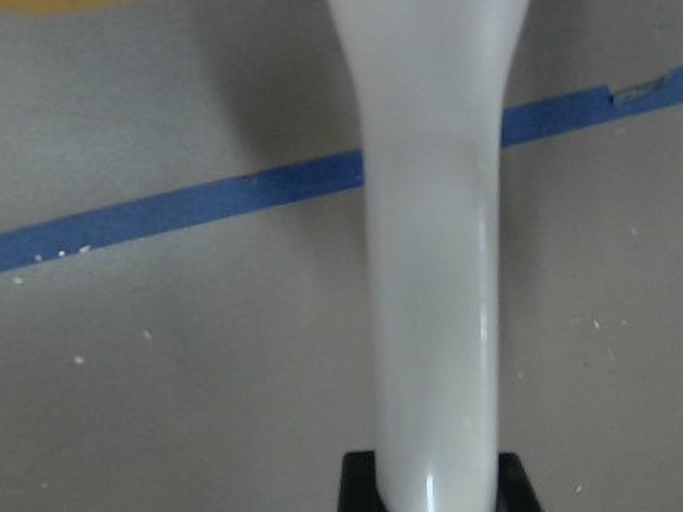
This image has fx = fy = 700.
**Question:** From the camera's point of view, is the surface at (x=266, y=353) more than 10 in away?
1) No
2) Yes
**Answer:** 1

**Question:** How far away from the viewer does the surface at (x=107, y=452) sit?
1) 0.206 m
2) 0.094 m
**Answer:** 1

